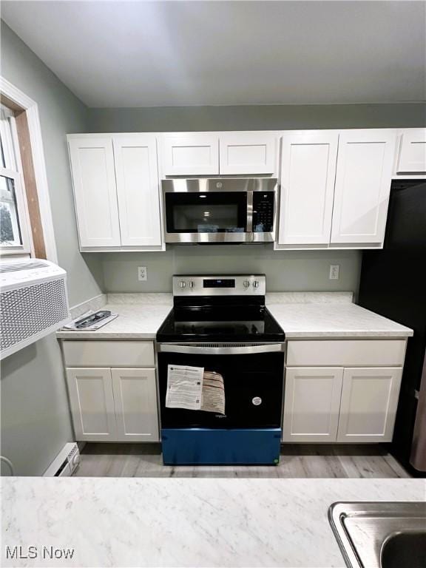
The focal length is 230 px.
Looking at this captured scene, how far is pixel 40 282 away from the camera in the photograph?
1044mm

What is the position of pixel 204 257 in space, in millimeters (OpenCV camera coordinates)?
(-75, -231, 2049)

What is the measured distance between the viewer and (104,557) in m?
0.43

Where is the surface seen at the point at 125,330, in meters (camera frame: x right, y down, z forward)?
(-0.57, 0.31, 1.53)

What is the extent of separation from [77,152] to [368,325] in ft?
7.66

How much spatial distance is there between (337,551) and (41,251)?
1.76m

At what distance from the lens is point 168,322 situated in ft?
5.47

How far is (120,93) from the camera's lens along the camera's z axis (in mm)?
1696

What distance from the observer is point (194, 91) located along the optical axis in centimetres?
168

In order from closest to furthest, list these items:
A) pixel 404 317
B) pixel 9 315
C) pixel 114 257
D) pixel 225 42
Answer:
1. pixel 9 315
2. pixel 225 42
3. pixel 404 317
4. pixel 114 257

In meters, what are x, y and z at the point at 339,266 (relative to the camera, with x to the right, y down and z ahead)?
(1.11, -0.15, 2.05)

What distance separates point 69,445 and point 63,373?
0.49 metres

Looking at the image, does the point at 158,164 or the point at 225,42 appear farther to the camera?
the point at 158,164

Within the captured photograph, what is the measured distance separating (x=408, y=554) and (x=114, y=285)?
7.10 ft

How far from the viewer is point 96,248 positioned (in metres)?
1.78

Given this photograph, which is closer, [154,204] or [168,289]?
[154,204]

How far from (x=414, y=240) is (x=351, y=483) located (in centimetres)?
151

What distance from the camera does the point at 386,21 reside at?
3.77 feet

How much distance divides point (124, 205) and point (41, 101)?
27.9 inches

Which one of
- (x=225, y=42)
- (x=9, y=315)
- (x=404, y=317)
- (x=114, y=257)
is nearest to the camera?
(x=9, y=315)

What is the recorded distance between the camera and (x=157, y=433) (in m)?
1.63

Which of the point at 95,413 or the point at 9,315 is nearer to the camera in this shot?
the point at 9,315

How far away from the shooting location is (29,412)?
129 centimetres
